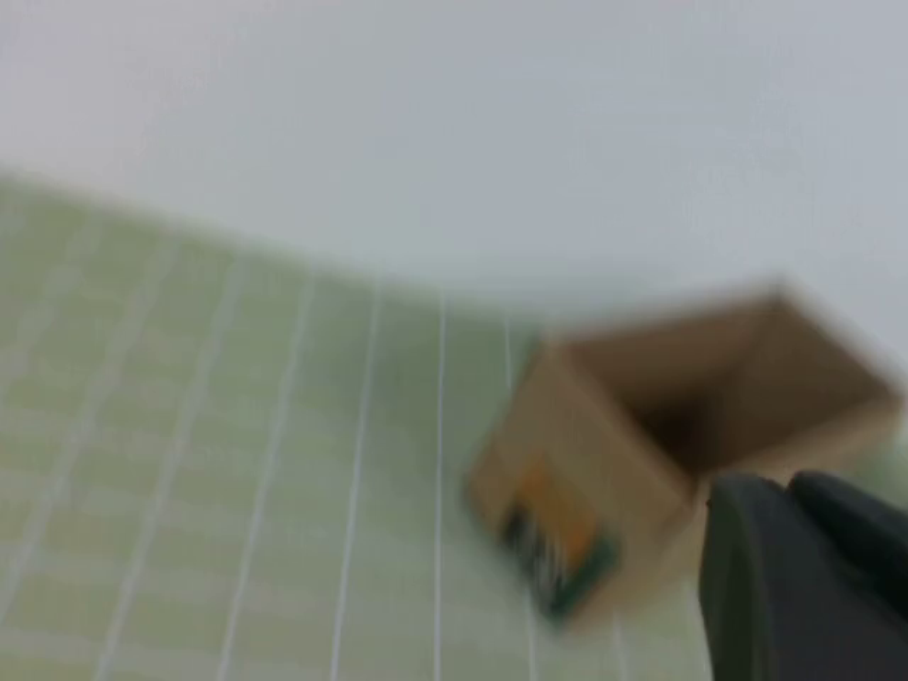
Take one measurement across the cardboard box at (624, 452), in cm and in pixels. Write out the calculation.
Physical size ≈ 21.8 cm
Edge pixels: (501, 537), (815, 322)
Size in the image = √((815 − 501)² + (537 − 322)²) = 381 px
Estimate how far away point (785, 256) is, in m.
0.62
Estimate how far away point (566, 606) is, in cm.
44.1
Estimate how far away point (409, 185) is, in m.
0.59
